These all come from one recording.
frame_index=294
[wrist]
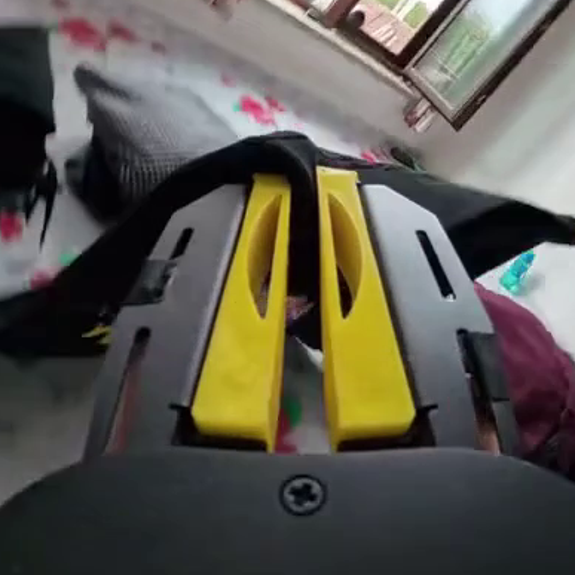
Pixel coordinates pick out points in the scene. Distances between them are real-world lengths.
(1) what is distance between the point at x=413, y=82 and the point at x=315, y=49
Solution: 0.72 meters
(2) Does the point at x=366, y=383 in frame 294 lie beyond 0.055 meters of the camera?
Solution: Yes
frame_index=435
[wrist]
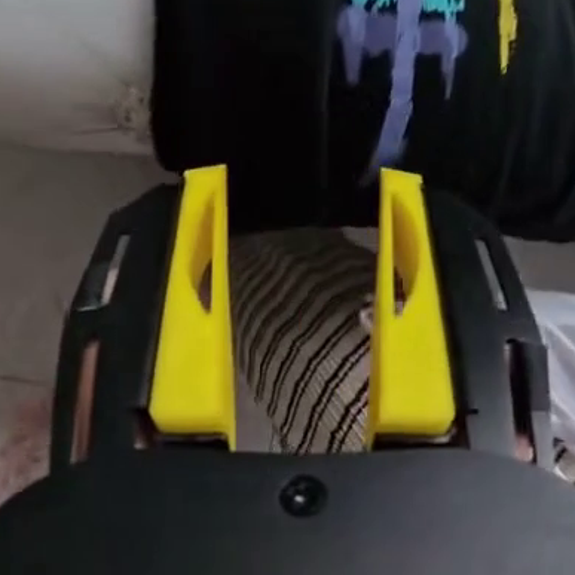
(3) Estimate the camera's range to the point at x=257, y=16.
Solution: 0.13 meters
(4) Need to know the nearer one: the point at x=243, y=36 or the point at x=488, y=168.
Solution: The point at x=243, y=36
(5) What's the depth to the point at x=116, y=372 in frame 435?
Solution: 0.07 meters
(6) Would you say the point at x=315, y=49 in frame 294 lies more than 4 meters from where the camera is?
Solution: No
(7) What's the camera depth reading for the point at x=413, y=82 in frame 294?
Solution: 2.19 meters
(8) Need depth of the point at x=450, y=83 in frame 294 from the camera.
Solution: 2.11 meters
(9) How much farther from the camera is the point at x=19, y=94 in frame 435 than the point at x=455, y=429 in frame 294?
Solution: 0.07 meters
